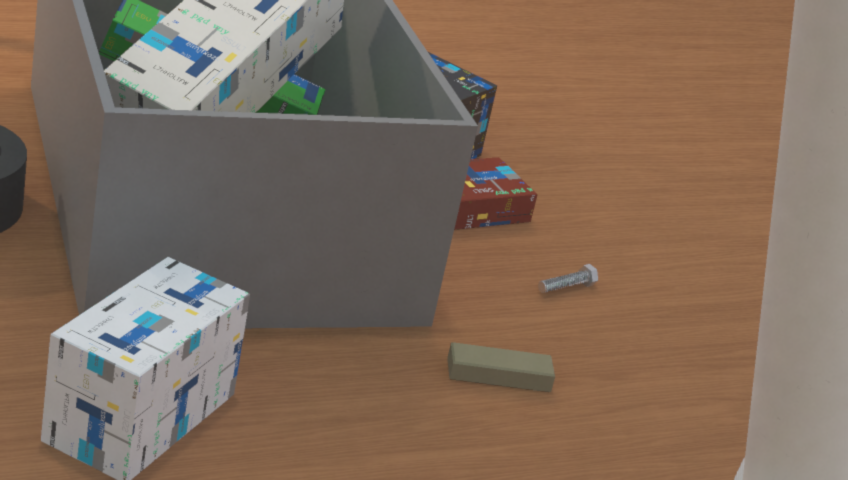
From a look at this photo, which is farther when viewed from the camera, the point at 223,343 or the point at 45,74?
the point at 45,74

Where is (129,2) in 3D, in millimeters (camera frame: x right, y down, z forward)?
(-244, -197, 1343)

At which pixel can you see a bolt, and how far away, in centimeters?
(571, 279), 129.7 centimeters

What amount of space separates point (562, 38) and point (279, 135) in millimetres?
742

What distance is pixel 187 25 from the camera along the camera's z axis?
1.201 metres

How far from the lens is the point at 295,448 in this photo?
105.9 centimetres

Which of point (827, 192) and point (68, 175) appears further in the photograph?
point (68, 175)

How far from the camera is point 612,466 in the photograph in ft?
3.635

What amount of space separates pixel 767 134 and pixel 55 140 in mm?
746

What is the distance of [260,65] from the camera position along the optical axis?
121.5cm

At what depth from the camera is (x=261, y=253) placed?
1.138 m

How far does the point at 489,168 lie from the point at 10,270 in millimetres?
431

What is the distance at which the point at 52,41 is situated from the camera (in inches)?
51.00

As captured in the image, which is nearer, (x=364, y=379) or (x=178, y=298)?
(x=178, y=298)

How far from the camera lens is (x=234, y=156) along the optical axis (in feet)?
3.579

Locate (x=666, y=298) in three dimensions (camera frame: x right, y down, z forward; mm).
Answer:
(198, 48, 1322)

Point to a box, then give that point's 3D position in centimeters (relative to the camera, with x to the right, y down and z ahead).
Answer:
[143,368], at (-16.7, 7.6, 96.2)

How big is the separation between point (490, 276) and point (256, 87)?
0.242 meters

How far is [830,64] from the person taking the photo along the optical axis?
71.3cm
